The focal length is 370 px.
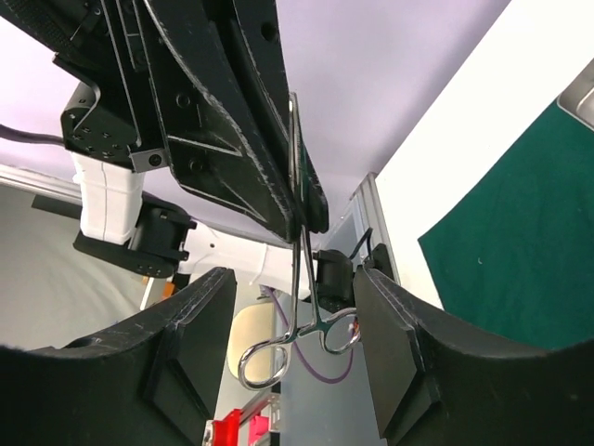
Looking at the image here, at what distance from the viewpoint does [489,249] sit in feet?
1.423

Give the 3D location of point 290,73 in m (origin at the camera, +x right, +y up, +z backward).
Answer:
(-0.007, 0.264, -0.651)

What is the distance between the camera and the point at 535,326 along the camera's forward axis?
35.6 centimetres

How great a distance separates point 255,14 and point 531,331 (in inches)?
15.03

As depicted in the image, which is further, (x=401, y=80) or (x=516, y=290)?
(x=401, y=80)

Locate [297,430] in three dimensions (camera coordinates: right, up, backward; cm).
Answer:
(0.5, -43.7, -75.9)

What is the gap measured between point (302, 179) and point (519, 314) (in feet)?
1.177

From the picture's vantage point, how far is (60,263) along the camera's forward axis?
127.2 centimetres

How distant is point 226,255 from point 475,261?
32.3 centimetres

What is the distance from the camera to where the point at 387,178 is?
0.720 meters

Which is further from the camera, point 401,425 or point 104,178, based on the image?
point 104,178

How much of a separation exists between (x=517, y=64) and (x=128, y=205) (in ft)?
1.705

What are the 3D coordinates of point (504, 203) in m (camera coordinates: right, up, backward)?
(0.249, 0.021, -0.432)

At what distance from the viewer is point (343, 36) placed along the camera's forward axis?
1.980 feet

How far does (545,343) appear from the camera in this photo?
343mm

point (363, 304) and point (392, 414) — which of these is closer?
point (392, 414)

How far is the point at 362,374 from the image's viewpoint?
0.607m

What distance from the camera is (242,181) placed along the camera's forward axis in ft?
0.443

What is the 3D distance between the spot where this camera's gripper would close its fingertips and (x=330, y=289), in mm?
399

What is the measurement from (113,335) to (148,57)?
107mm

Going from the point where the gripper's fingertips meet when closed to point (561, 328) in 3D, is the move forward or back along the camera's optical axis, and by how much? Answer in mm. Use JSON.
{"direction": "forward", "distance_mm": 183}

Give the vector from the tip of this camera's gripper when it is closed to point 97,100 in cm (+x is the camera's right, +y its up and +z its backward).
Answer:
(-12.5, 9.7, -8.5)

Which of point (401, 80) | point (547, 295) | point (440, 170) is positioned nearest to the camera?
point (547, 295)

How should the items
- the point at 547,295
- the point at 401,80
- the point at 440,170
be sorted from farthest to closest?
the point at 401,80
the point at 440,170
the point at 547,295

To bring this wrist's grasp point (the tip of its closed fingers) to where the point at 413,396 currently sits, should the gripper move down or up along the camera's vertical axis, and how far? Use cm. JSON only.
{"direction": "down", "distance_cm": 1.9}

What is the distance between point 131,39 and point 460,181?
0.479m

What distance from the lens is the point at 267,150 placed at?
0.126 meters
